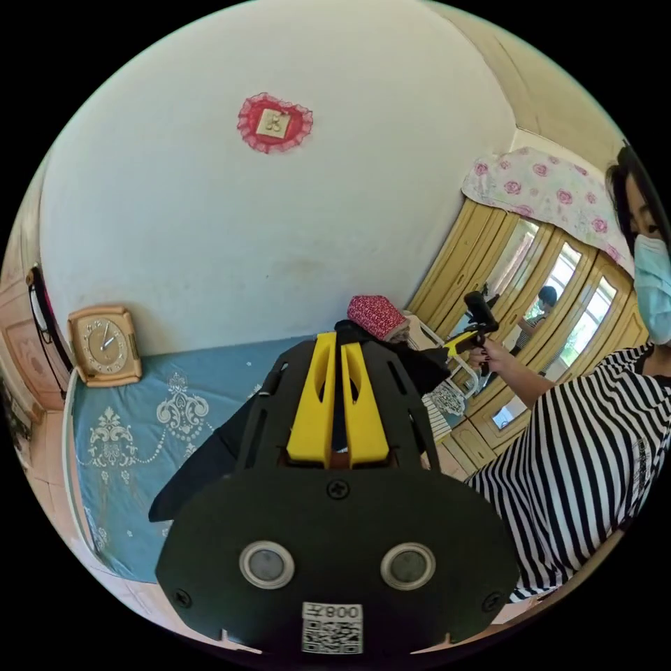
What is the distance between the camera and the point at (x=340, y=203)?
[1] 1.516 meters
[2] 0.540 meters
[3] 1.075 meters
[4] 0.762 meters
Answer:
[4] 0.762 meters
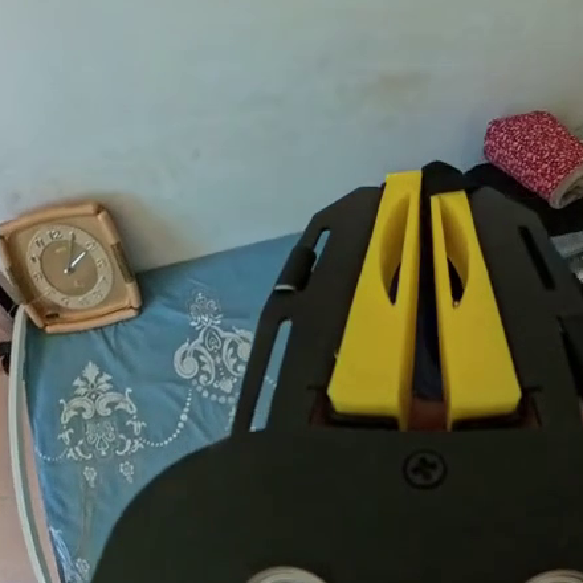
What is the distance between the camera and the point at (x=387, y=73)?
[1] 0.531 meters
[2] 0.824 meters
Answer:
[2] 0.824 meters
